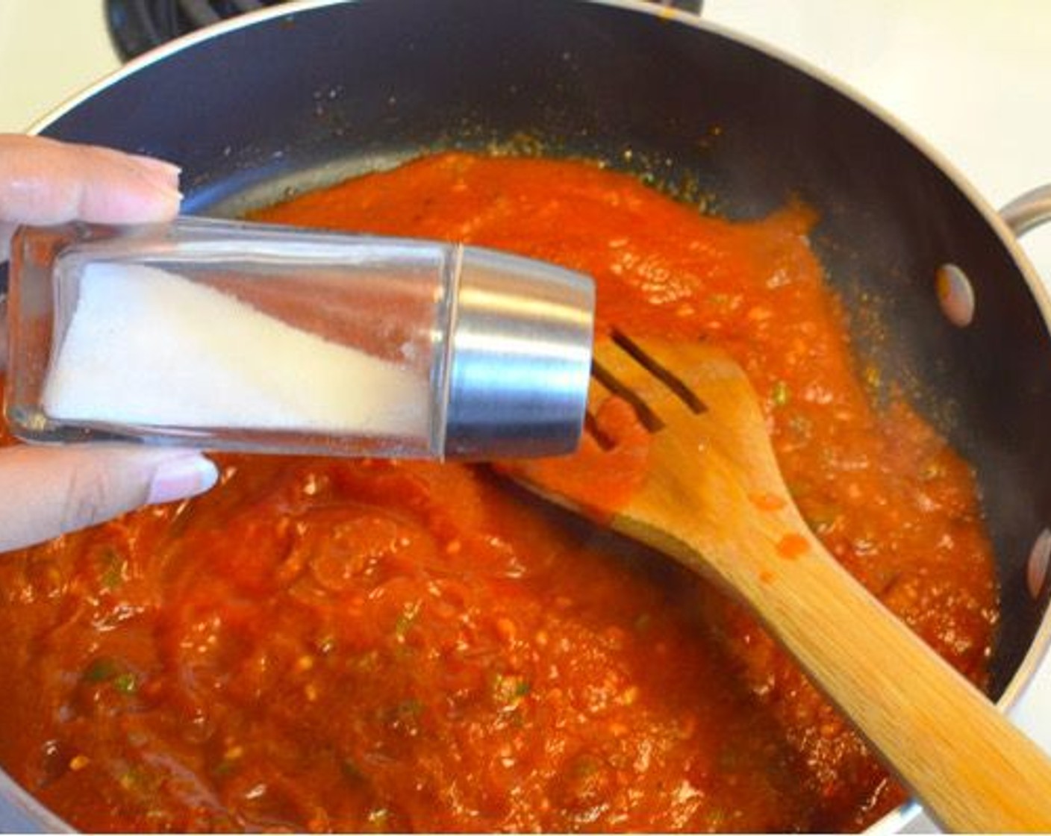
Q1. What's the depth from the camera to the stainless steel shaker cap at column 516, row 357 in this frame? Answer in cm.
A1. 31.7 cm

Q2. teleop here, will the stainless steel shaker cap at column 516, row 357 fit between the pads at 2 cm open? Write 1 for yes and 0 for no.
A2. 0

